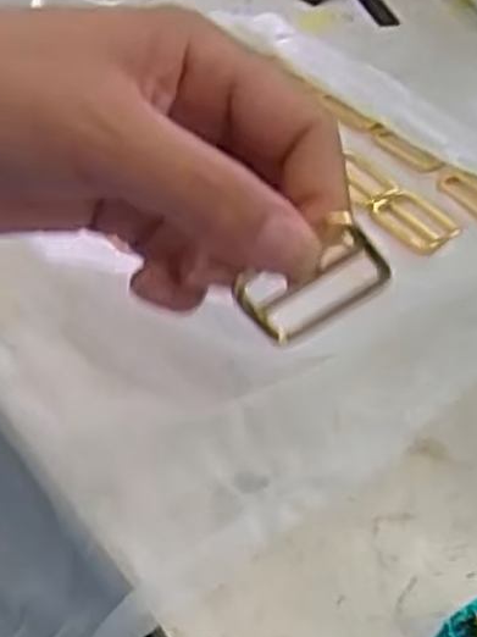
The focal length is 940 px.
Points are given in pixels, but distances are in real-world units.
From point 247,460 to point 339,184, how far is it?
0.138m

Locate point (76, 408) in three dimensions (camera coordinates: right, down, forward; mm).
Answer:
(-70, 39, 402)

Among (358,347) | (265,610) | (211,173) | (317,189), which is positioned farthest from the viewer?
(358,347)

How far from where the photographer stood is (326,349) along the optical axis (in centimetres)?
43.7

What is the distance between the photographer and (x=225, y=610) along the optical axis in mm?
341

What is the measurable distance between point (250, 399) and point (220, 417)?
16mm

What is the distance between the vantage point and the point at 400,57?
0.640 m

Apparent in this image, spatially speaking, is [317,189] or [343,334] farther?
[343,334]

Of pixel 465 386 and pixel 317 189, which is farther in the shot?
pixel 465 386

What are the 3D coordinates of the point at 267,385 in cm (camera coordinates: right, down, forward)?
(1.3, 2.9, 41.1)

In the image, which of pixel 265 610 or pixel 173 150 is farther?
pixel 265 610

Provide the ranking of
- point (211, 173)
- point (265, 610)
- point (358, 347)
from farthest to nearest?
point (358, 347) → point (265, 610) → point (211, 173)

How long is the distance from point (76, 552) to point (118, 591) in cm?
3.2

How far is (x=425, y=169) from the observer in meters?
0.548

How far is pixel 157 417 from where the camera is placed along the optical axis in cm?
40.0

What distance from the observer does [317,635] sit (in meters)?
0.343

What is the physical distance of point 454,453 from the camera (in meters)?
0.411

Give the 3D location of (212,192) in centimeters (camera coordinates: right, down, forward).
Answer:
(-0.7, -3.4, 26.1)

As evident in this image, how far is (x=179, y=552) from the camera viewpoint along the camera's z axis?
35.2cm

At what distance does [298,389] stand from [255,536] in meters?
0.077

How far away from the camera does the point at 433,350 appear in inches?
16.70

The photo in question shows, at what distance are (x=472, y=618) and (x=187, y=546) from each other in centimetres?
10.6

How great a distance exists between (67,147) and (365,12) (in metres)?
0.464
